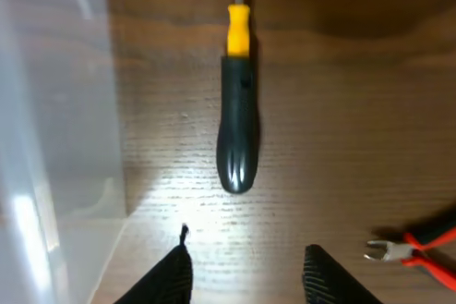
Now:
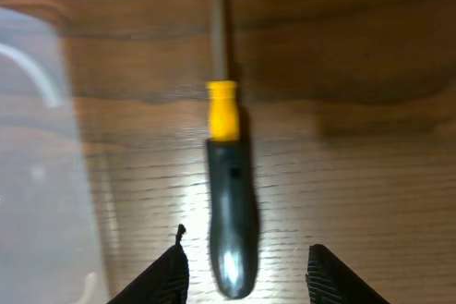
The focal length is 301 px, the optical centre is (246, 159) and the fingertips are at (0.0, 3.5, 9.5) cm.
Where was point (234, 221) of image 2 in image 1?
[240, 127]
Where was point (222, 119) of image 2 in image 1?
[237, 38]
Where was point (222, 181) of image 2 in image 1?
[233, 90]
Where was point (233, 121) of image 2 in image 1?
[245, 41]
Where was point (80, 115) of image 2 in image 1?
[113, 30]
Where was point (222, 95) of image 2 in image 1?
[238, 17]
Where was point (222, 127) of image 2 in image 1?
[236, 44]
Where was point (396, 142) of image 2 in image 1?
[372, 71]
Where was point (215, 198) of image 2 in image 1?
[225, 106]
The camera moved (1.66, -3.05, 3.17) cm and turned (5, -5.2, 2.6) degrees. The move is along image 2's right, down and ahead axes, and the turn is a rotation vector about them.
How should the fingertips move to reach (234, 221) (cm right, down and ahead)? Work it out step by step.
Match in image 1: (240, 127)
Lens distortion: small
Corrected for the turn = (240, 127) rotated by (-5, 5.2, -2.6) degrees = (266, 153)
Disparity in y = 153 - 221 = -68 px
Pixels from centre = 153 - 159 = -6 px
Depth = (focal length * move down - pixels from centre * move ahead) / disparity = (301 * (-3.05) - (-6) * 3.17) / (-68) = (-918.05 - (-19.02)) / (-68) = -899.03 / (-68) = 13.2 cm
Right of the camera = (x - centre x) * depth / focal length = (234 - 246) * 13.2 / 301 = -0.5 cm
Down from the camera = (y - centre y) * depth / focal length = (221 - 159) * 13.2 / 301 = 2.7 cm
From the fingertips = (right, down, depth) - fingertips = (-0.5, 2.7, 13.2) - (0.0, 3.5, 9.5) = (-0.5, -0.8, 3.7) cm
Between the fingers? no
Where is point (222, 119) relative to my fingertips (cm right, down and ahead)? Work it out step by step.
Match in image 1: (237, 38)
Lens distortion: small
Corrected for the turn = (237, 38) rotated by (-5, 5.2, -2.6) degrees = (259, 67)
Disparity in y = 67 - 119 = -52 px
Pixels from centre = 67 - 159 = -92 px
Depth = (focal length * move down - pixels from centre * move ahead) / disparity = (301 * (-3.05) - (-92) * 3.17) / (-52) = (-918.05 - (-291.64)) / (-52) = -626.41 / (-52) = 12.0 cm
Right of the camera = (x - centre x) * depth / focal length = (222 - 246) * 12.0 / 301 = -1.0 cm
Down from the camera = (y - centre y) * depth / focal length = (119 - 159) * 12.0 / 301 = -1.6 cm
From the fingertips = (right, down, depth) - fingertips = (-1.0, -1.6, 12.0) - (0.0, 3.5, 9.5) = (-1.0, -5.1, 2.5) cm
Between the fingers? no
